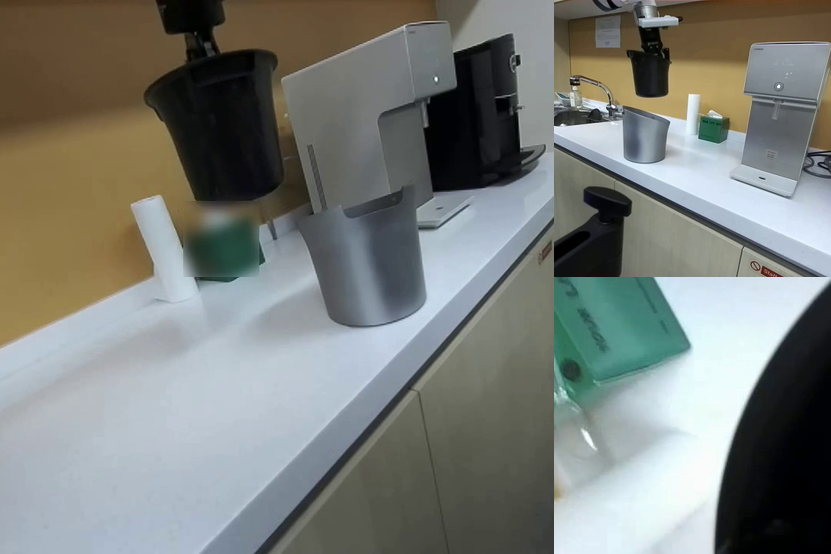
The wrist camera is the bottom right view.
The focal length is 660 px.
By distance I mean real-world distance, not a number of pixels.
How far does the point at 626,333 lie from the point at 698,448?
120mm

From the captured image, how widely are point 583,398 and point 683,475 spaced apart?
4.34 inches

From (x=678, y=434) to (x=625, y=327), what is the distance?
11.5 cm

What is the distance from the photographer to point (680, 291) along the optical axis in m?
0.525

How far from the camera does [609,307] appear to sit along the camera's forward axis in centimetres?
47.4

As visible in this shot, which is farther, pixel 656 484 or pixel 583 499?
pixel 656 484

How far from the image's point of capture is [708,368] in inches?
21.01

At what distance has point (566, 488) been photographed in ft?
1.897

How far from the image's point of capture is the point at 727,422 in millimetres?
539

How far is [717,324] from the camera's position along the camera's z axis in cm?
51.8

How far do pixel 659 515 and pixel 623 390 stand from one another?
0.415 feet

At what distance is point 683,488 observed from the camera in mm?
526

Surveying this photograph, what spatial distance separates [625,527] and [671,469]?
2.84 inches

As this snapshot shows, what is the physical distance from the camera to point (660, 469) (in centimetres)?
51.7

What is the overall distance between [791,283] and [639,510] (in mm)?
192

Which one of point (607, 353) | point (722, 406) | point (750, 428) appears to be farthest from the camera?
point (722, 406)

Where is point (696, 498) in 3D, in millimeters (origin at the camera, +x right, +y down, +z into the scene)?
(4, 66, 543)

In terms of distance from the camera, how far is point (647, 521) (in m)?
0.487

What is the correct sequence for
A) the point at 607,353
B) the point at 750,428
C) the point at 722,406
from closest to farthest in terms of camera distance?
the point at 750,428, the point at 607,353, the point at 722,406

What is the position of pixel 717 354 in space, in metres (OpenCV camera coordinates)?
(0.020, -0.047, 0.526)

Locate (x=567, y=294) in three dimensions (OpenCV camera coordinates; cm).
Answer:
(-7.4, -7.5, 44.9)
